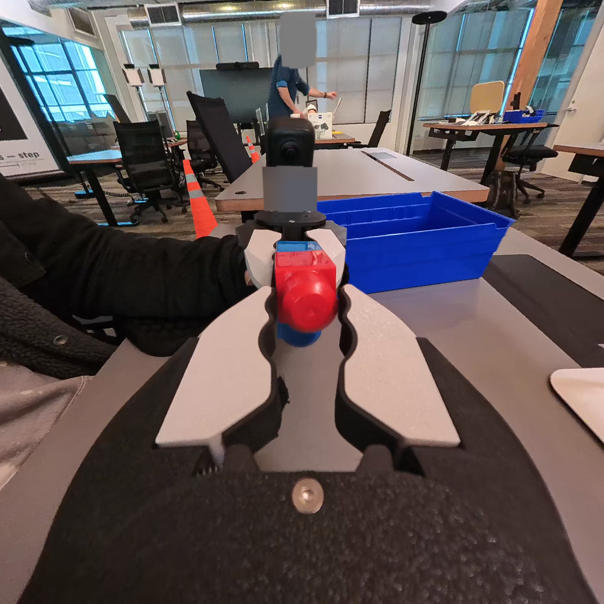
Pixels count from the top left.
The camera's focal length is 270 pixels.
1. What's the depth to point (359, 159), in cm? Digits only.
132.7
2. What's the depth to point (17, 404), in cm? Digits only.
26.0
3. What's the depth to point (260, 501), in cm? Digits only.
4.8
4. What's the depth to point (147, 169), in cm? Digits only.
296.2
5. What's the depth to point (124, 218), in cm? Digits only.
329.5
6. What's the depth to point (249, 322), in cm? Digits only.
10.1
